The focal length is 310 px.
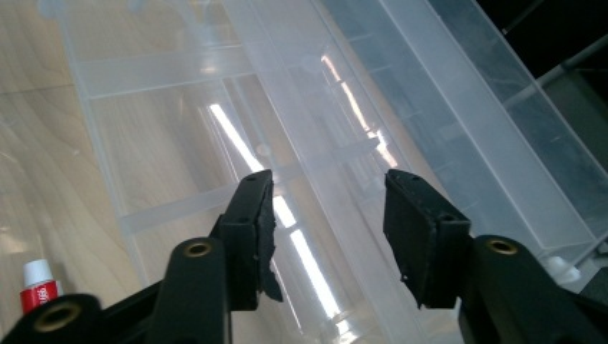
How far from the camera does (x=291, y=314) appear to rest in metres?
0.273

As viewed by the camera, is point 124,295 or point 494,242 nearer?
point 494,242

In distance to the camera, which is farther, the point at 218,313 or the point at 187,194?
the point at 187,194

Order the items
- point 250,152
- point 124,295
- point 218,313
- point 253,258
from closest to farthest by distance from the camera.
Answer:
point 218,313 → point 253,258 → point 124,295 → point 250,152

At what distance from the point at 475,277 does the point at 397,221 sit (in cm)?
2.8

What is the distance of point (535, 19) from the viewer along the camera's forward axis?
1524mm

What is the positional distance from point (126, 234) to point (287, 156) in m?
0.164

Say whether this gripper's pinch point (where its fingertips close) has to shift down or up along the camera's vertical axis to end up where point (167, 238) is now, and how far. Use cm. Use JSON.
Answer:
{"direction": "down", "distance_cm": 5.1}

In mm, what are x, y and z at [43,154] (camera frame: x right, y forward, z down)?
(-222, 265, -15)

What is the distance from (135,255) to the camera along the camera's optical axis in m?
0.250

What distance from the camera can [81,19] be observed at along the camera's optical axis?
0.328 m

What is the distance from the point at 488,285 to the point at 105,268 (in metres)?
0.273

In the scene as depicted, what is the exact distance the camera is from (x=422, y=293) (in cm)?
7.8

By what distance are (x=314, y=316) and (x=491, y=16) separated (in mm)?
1992

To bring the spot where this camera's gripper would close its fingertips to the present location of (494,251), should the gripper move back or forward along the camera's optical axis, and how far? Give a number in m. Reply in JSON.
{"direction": "back", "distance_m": 0.045}

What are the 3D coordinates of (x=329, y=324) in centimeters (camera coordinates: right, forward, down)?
(2.3, 27.8, 13.7)

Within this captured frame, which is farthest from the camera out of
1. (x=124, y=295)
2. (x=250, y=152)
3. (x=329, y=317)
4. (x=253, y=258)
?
(x=250, y=152)

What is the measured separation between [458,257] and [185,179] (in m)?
0.263

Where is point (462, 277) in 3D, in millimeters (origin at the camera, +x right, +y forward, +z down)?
(38, 74, 25)

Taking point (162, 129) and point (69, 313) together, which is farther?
point (162, 129)

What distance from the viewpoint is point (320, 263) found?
29.7cm

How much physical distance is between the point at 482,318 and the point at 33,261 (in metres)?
0.275

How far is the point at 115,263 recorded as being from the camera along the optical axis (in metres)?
0.249

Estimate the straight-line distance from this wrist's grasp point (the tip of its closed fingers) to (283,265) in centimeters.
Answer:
19.2

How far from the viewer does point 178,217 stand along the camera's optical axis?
0.909 feet

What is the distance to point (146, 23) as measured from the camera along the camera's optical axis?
35.1cm

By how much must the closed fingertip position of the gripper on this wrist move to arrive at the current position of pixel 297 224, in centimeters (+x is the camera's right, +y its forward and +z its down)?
(-1.4, 19.2, 4.5)
